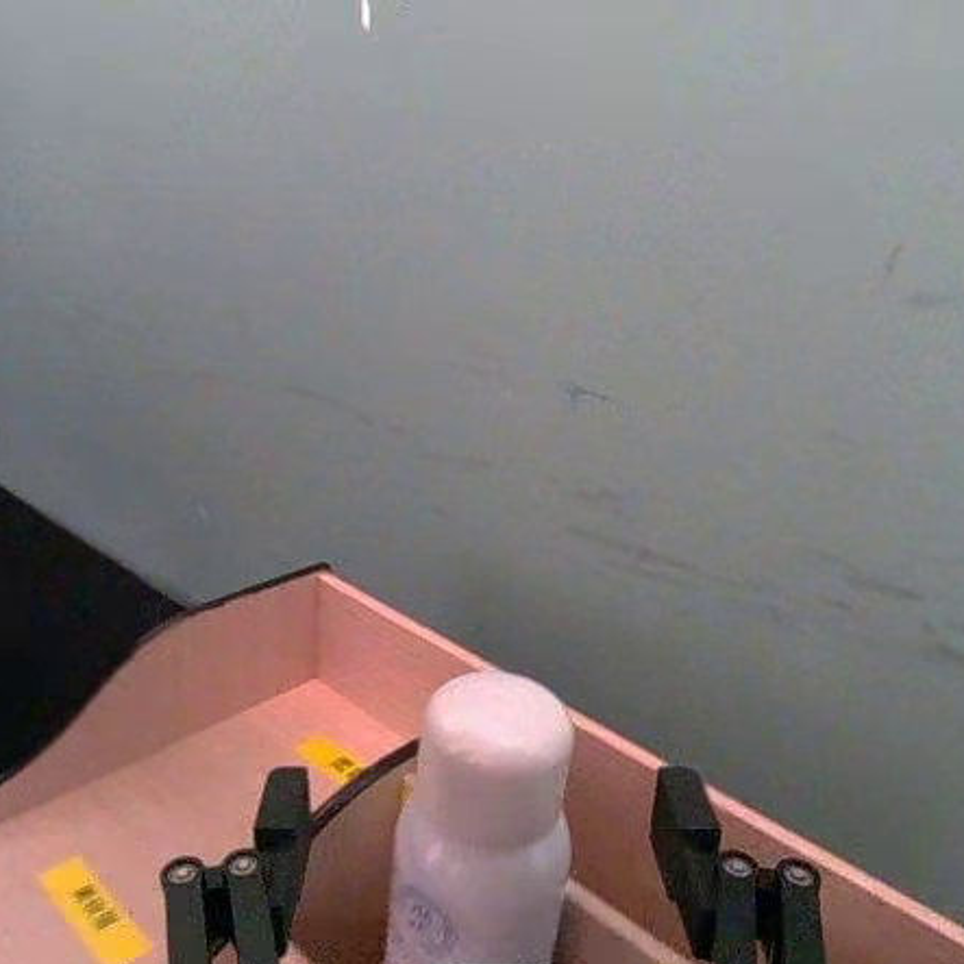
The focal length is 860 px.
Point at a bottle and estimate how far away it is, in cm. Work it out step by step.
Location: (479, 875)
Edge pixels: (398, 821), (570, 835)
Apparent size = sqrt((570 - 398)^2 + (835 - 821)^2) = 173 px
True size ≈ 4.1 cm
Distance from the camera = focal length * true size / apparent size = 860 * 4.1 / 173 = 20.4 cm
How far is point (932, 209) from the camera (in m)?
0.255
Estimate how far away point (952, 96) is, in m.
0.244
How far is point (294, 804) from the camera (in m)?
0.150
